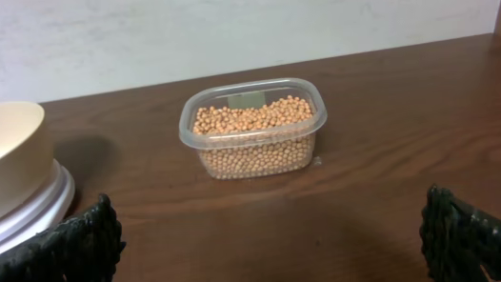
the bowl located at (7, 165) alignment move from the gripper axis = 22 cm left / 8 cm down
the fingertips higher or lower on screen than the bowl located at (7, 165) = lower
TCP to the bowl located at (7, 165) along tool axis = 15 cm
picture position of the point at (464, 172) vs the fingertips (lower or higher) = higher
